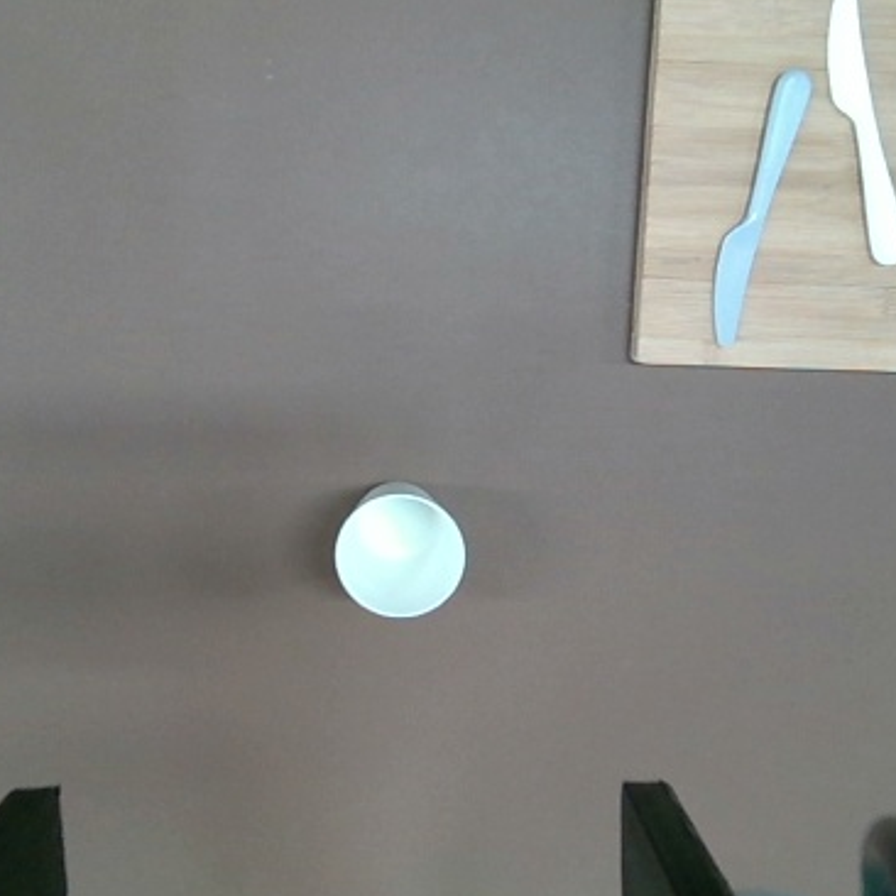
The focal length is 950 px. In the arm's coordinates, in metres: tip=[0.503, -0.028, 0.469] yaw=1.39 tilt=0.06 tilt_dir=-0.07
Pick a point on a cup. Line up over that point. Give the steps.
Cup: pixel (402, 547)
Spot straight below the gripper: (376, 421)
Offset right in the image ≈ 0.015 m
Offset up in the image ≈ -0.067 m
Image right, in the arm's axes = (cos(yaw), sin(yaw)) = (cos(1.39), sin(1.39)) = (0.180, 0.984)
Image up, in the arm's axes = (-sin(yaw), cos(yaw)) = (-0.984, 0.180)
Move = offset right × image right + offset up × image up = 0.015 × (0.180, 0.984) + (-0.067) × (-0.984, 0.180) = (0.069, 0.003) m
New position = tip + move = (0.503, -0.028) + (0.069, 0.003) = (0.572, -0.025) m
Length of the move = √(0.069² + 0.003²) = 0.069 m
Lined up already (within 0.02 m)? 0.069 ≥ 0.02, so no
